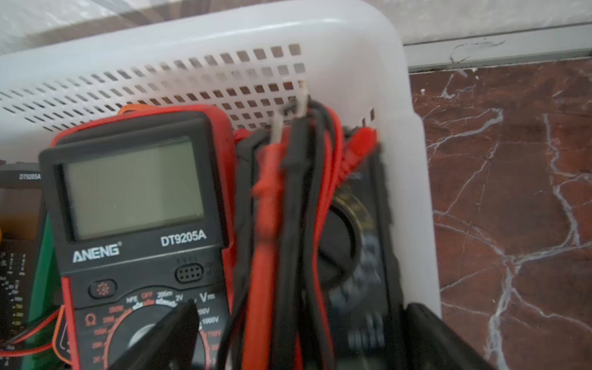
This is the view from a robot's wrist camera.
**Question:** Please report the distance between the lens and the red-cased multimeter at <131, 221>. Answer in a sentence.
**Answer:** It's 111 mm away.

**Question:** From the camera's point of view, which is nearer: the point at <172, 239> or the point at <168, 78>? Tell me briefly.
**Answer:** The point at <172, 239>.

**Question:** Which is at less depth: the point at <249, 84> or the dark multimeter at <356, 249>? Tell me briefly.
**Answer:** The dark multimeter at <356, 249>.

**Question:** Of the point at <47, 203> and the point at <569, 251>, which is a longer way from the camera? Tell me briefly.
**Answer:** Looks like the point at <569, 251>.

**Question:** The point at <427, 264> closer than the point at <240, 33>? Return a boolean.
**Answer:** True

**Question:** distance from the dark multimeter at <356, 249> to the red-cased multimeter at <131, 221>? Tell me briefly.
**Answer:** About 101 mm apart.

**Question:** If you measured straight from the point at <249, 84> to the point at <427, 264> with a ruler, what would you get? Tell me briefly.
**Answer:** roughly 140 mm

